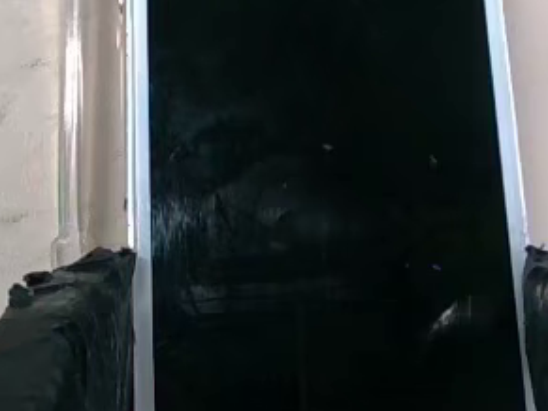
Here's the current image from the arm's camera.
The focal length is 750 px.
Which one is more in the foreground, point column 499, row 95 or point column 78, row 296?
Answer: Point column 78, row 296
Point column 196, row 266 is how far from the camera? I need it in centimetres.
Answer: 9.8 centimetres
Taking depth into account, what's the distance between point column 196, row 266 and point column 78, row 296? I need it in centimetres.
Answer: 2.0 centimetres
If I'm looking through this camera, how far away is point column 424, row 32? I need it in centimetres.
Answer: 10.8 centimetres
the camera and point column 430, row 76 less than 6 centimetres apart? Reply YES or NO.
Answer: NO
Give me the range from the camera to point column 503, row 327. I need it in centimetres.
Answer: 9.8 centimetres
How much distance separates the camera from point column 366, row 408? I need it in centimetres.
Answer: 9.6 centimetres
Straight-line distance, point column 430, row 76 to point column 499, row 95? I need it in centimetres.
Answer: 1.0 centimetres
